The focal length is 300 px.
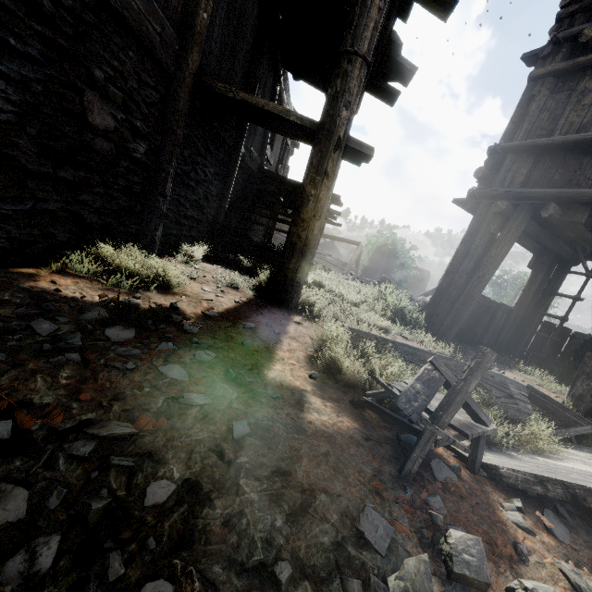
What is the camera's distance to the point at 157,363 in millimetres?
1766

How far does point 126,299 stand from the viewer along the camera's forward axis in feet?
7.82

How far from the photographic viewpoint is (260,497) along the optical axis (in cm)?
120

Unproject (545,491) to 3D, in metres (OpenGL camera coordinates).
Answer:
(1.39, -1.09, -1.65)

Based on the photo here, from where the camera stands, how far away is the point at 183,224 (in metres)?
5.08

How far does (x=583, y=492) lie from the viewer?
158 centimetres

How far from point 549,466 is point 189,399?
2.22 metres

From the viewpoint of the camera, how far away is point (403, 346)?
9.66 feet

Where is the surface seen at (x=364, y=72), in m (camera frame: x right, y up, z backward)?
(0.89, 2.89, -3.82)

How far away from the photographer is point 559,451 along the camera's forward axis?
229 centimetres

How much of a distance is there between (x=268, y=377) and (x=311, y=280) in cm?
566

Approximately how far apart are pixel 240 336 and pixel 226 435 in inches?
49.3

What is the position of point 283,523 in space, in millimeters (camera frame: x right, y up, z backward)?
(-48, -877, -1143)

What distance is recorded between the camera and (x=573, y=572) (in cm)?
128

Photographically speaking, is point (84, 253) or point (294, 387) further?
point (84, 253)

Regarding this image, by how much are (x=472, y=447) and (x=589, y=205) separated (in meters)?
4.76

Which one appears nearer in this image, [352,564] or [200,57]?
[352,564]

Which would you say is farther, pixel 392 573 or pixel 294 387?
pixel 294 387

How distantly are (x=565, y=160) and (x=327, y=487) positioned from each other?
628cm

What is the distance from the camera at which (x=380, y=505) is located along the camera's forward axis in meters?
1.33

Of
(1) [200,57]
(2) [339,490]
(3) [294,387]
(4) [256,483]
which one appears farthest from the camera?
(1) [200,57]

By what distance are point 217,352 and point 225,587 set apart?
1.38m

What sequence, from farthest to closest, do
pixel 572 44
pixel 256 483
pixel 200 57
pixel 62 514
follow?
pixel 572 44 → pixel 200 57 → pixel 256 483 → pixel 62 514
